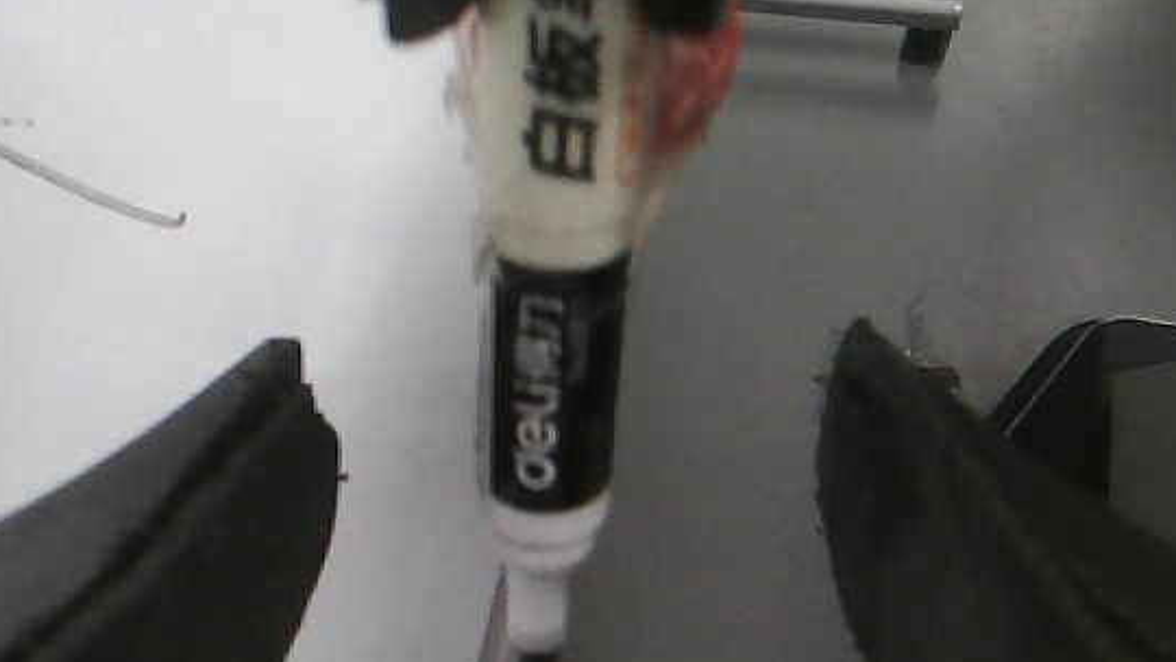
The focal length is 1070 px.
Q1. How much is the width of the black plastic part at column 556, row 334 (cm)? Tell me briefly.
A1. 1.3 centimeters

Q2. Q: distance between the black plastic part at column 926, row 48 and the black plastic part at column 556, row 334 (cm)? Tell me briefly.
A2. Straight line: 128.1 centimeters.

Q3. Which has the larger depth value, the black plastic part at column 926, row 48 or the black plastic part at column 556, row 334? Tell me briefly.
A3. The black plastic part at column 926, row 48, I'd say.

